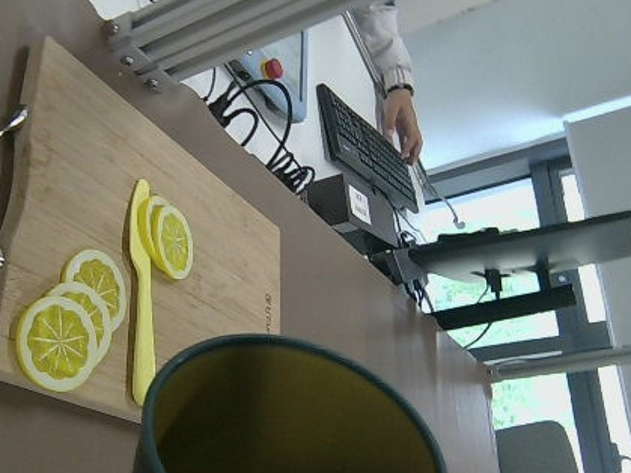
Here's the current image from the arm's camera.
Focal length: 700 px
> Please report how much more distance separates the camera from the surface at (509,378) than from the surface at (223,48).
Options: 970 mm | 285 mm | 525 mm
970 mm
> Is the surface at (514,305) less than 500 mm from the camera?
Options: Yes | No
No
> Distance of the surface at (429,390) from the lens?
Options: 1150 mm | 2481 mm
1150 mm
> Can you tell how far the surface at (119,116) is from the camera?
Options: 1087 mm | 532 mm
532 mm
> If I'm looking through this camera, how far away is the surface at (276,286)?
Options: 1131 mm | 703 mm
703 mm
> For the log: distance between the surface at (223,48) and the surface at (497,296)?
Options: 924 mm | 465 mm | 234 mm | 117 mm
924 mm
